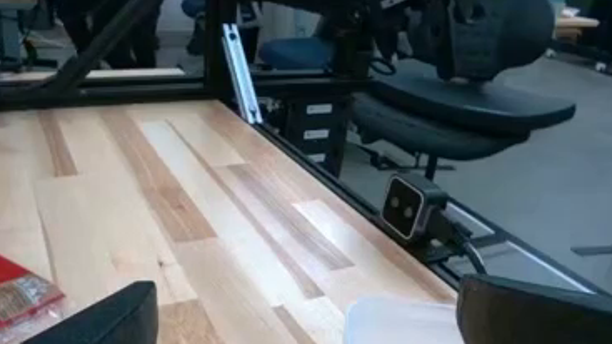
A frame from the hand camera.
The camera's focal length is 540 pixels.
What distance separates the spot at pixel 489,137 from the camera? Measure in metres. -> 1.320 metres
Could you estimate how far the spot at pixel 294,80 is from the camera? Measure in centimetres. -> 96.9 centimetres
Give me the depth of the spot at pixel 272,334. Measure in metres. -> 0.368 metres
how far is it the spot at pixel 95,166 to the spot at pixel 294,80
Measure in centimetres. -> 46.2 centimetres
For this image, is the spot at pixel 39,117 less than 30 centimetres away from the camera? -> No
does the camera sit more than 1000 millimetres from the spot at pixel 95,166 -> No
